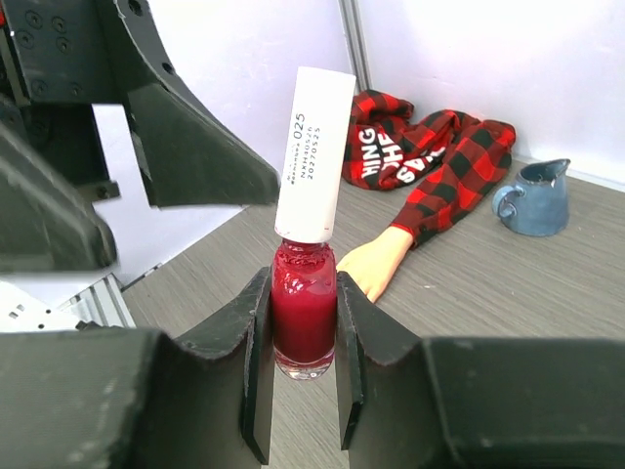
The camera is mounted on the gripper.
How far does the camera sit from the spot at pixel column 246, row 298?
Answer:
4.3 inches
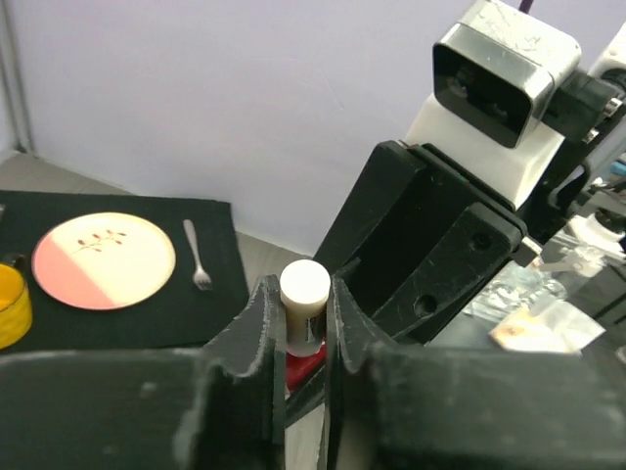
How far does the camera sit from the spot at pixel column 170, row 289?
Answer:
25.3 inches
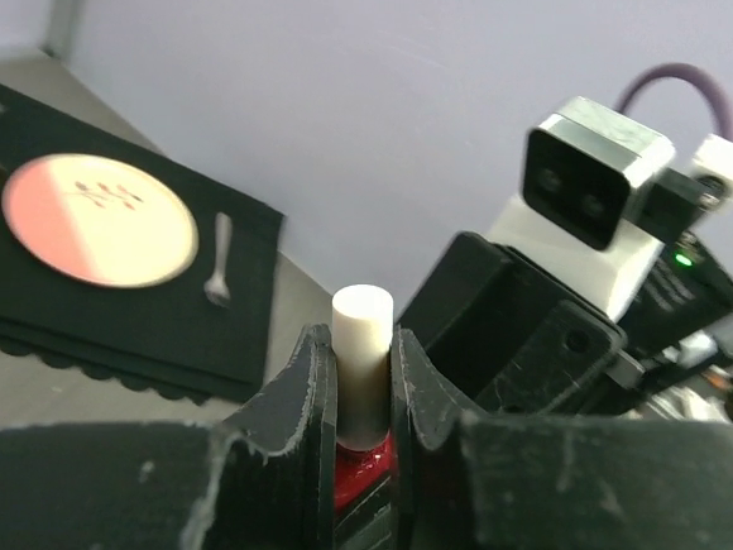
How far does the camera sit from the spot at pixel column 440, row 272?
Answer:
7.3 inches
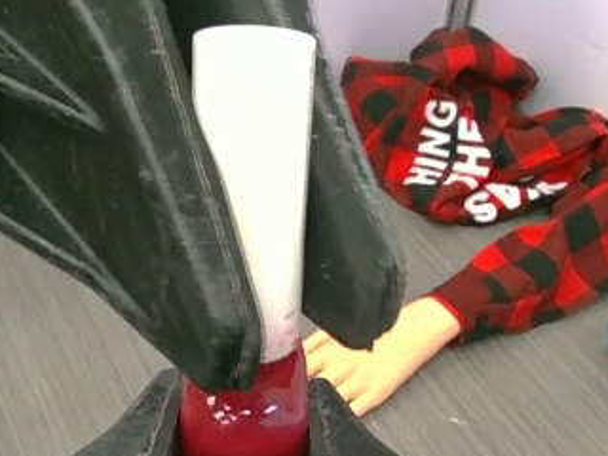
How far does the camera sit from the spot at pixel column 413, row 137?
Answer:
32.3 inches
